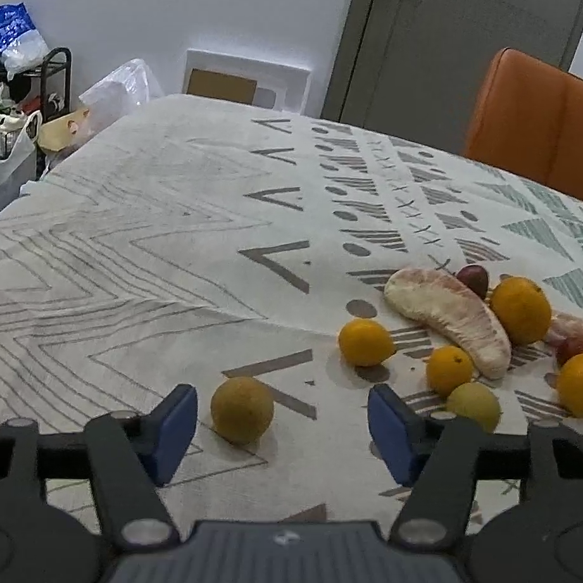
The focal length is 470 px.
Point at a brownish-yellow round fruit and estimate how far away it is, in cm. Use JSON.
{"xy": [242, 409], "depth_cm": 17.6}
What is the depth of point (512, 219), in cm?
42.0
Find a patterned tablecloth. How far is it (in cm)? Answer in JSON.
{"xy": [138, 265], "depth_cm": 25.3}
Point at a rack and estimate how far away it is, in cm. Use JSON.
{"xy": [68, 79], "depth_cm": 157.9}
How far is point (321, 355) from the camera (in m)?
0.234
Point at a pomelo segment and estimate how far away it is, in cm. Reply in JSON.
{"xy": [448, 317], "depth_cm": 26.3}
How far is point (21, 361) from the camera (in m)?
0.185
